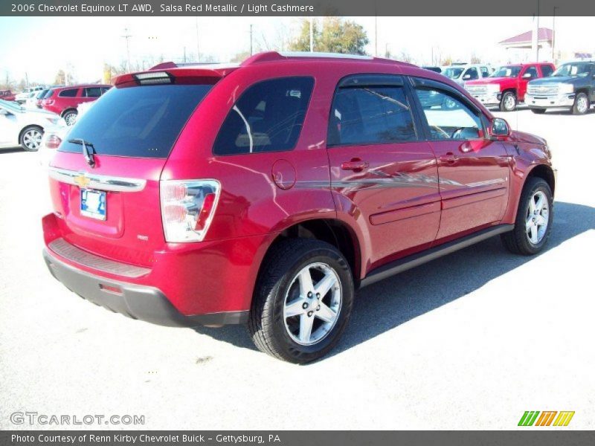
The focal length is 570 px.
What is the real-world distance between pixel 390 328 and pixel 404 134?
142cm

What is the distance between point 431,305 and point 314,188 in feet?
5.29

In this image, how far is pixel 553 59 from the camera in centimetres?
4841

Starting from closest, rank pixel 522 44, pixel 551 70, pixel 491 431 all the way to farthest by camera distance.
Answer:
pixel 491 431, pixel 551 70, pixel 522 44

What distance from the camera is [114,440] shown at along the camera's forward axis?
2.96 meters

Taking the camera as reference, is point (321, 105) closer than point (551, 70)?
Yes

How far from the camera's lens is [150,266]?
313 cm

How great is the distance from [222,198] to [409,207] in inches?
64.6

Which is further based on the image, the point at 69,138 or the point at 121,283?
the point at 69,138

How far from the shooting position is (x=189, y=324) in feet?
10.5

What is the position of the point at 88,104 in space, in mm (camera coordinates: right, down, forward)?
(-1550, -882, 4258)

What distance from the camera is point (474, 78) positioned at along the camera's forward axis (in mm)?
27656

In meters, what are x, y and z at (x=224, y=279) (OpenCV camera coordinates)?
(-0.40, 0.31, 3.17)

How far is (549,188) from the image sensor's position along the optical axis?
19.0 feet

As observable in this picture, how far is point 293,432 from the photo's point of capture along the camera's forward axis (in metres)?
2.95

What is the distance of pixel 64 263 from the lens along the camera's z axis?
353cm

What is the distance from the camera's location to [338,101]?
381cm

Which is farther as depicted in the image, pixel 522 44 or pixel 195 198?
pixel 522 44

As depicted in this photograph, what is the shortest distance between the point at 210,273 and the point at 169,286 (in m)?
0.23

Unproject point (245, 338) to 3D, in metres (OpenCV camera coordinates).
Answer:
(-0.36, 0.81, 4.04)

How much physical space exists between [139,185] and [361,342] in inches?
72.3

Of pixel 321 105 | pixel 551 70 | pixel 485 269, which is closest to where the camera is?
pixel 321 105

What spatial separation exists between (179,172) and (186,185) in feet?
0.26
